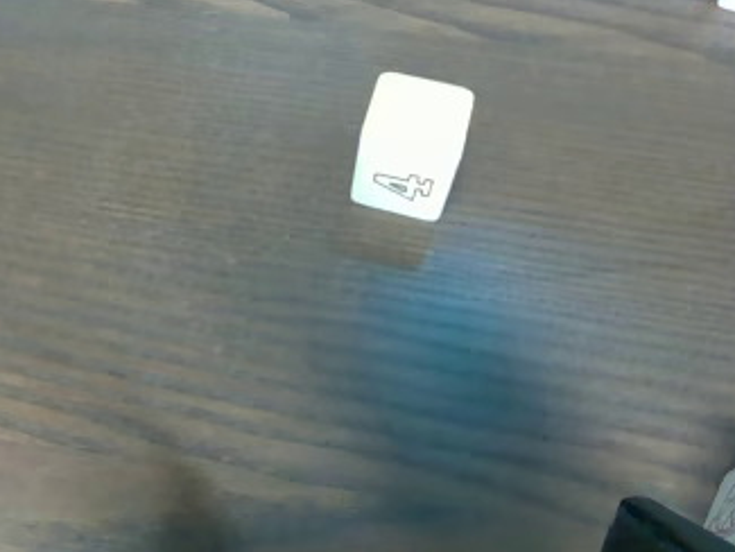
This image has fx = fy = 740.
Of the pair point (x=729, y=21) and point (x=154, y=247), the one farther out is point (x=729, y=21).
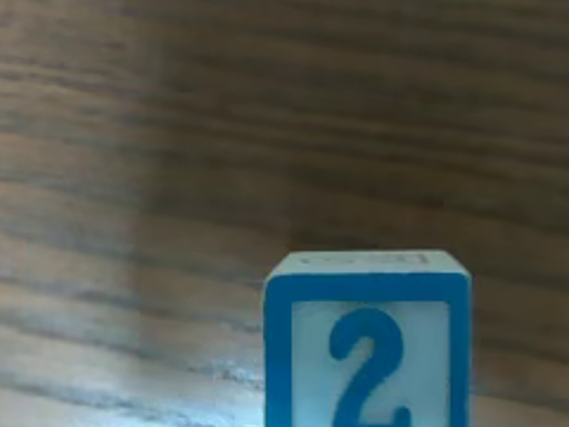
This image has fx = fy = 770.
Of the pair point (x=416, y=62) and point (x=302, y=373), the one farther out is point (x=416, y=62).
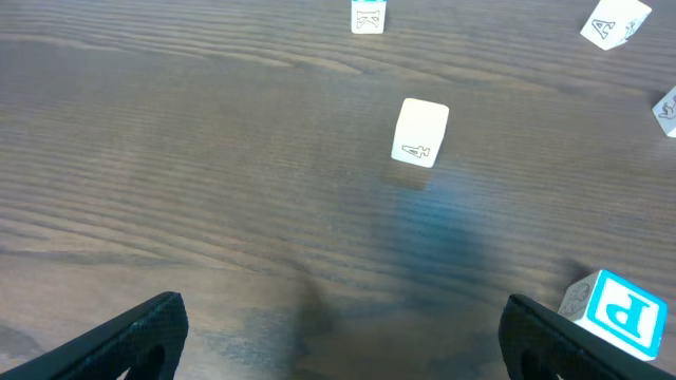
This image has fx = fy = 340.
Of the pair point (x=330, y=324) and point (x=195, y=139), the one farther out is point (x=195, y=139).
